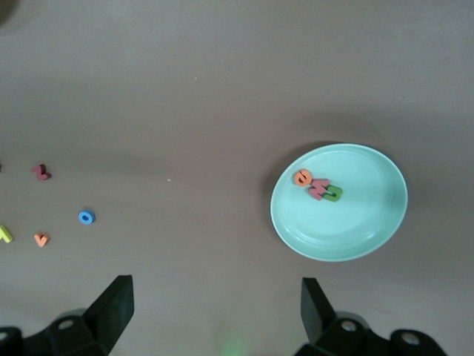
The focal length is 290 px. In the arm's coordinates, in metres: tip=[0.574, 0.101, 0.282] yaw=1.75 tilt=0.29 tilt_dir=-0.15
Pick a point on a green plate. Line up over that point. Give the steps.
Green plate: pixel (355, 222)
Going straight down, the gripper lands at: (247, 146)
Offset right in the picture ≈ 0.174 m
Offset up in the picture ≈ -0.123 m
Picture right, in the arm's axes = (cos(yaw), sin(yaw)) = (cos(1.75), sin(1.75)) = (-0.178, 0.984)
Picture up, in the arm's axes = (-sin(yaw), cos(yaw)) = (-0.984, -0.178)
Move = offset right * picture right + offset up * picture up = 0.174 * (-0.178, 0.984) + (-0.123) * (-0.984, -0.178) = (0.090, 0.193) m
Target = tip + move = (0.574, 0.101) + (0.090, 0.193) = (0.664, 0.294) m
Length of the move = sqrt(0.090^2 + 0.193^2) = 0.213 m
Lined up already (within 0.02 m)? 0.213 >= 0.02, so no
